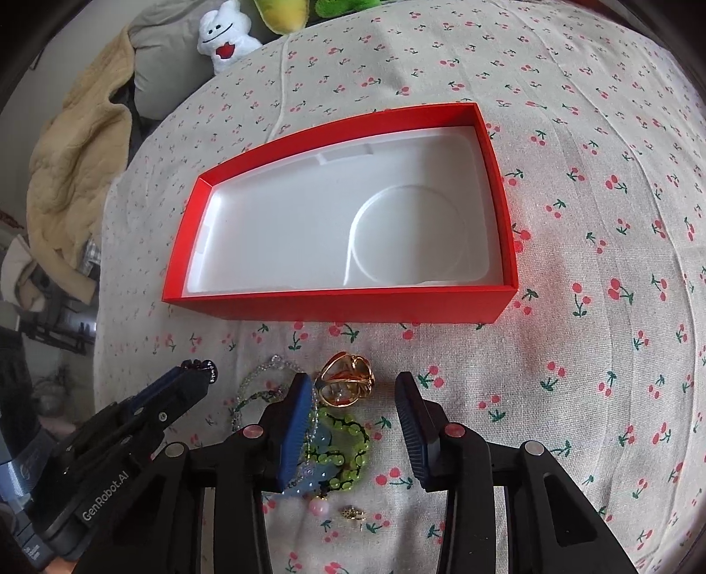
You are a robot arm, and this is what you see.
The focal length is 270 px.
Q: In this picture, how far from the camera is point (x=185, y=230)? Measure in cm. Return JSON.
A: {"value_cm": 14.5}
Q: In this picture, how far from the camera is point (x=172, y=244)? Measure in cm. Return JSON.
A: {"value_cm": 23.4}
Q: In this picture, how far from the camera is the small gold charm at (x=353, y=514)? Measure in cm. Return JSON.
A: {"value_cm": 11.6}
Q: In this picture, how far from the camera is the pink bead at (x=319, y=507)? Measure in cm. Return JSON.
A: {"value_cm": 12.1}
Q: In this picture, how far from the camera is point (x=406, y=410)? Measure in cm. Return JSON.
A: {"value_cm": 9.1}
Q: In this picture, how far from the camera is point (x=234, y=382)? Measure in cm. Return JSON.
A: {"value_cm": 16.3}
